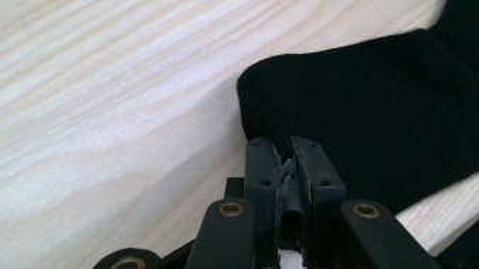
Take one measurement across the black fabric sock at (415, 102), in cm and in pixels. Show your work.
Real size ≈ 8.3 cm
Opposite edges: (391, 36), (446, 185)
Apparent size = √((446 − 391)² + (185 − 36)²) = 159 px
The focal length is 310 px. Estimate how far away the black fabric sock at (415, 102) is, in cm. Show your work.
Distance = focal length × real size / apparent size = 310 × 8.3 / 159 = 16.2 cm
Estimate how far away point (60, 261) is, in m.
0.106
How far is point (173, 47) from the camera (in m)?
0.137
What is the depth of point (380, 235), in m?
0.064
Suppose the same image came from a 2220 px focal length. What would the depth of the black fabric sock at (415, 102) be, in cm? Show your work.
Distance = focal length × real size / apparent size = 2220 × 8.3 / 159 = 115.9 cm
